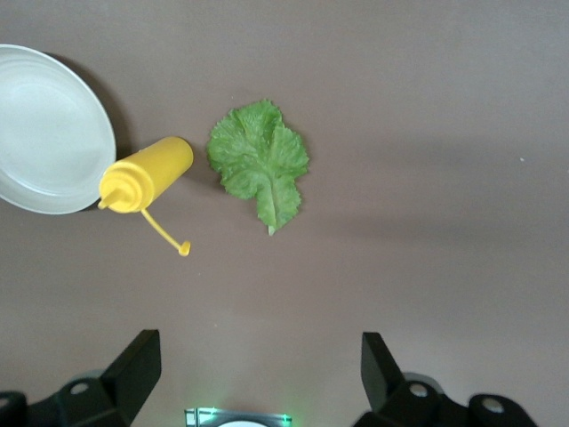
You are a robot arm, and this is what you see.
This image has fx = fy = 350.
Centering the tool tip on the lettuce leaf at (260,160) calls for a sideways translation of 0.7 in to the left.
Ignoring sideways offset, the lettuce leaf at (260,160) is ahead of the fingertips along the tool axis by 10.4 in.
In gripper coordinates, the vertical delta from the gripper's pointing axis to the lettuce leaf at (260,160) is 3.8 in up.
